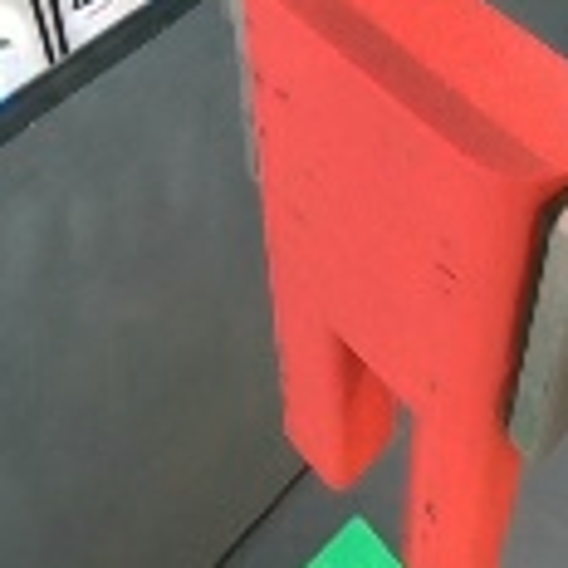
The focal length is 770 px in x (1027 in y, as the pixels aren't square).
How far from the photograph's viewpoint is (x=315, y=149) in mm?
142

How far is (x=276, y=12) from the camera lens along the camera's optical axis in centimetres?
13.7

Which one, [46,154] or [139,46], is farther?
[139,46]

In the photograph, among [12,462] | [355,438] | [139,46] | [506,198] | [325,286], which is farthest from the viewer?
[139,46]

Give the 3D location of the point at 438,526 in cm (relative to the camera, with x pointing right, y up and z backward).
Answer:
(3.5, -4.1, -16.7)

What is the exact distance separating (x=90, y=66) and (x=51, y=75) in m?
0.027

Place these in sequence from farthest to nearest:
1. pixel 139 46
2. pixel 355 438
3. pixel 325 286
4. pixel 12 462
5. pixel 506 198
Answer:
pixel 139 46 → pixel 12 462 → pixel 355 438 → pixel 325 286 → pixel 506 198

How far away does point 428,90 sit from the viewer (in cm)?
12.1

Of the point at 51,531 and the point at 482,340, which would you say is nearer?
the point at 482,340

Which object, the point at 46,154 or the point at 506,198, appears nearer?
the point at 506,198

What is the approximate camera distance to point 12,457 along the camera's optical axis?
398 millimetres

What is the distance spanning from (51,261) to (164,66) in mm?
107

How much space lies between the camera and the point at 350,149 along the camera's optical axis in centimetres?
13.4

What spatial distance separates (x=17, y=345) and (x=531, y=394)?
330mm

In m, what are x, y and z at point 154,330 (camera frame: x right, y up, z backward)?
(-0.072, -0.020, -0.438)

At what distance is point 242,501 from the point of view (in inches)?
17.84

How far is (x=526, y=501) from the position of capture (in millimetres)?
451

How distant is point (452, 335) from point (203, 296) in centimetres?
33.1

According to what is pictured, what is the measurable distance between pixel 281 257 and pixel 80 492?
278 mm

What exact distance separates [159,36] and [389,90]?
0.356 metres

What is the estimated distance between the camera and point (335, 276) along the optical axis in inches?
6.13

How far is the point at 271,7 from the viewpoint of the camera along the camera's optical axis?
13.7 cm

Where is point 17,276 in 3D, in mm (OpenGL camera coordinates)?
(-135, 2, -409)
